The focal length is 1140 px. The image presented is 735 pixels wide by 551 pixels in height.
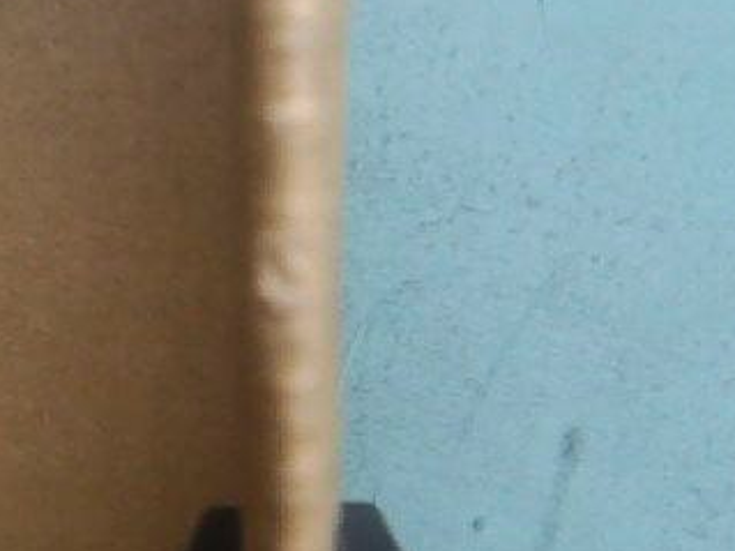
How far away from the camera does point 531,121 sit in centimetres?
37.2

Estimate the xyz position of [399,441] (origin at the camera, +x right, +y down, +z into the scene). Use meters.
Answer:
(0.010, 0.050, 0.346)

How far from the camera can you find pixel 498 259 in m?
0.362

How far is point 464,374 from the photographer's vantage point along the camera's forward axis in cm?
35.3

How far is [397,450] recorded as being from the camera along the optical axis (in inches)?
13.61

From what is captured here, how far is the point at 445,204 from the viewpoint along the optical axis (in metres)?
0.363

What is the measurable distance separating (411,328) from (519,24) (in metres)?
0.107

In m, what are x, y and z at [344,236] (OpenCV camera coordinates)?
(-0.007, -0.012, 0.356)

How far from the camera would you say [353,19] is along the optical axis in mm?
371

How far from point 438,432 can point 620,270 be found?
77mm

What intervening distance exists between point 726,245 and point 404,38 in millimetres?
121

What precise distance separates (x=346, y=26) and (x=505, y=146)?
63 millimetres

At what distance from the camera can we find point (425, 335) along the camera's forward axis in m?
0.354

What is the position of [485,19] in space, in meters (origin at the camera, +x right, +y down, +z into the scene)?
(0.038, -0.083, 0.377)

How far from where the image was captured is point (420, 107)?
369 mm

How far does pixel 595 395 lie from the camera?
35.6cm
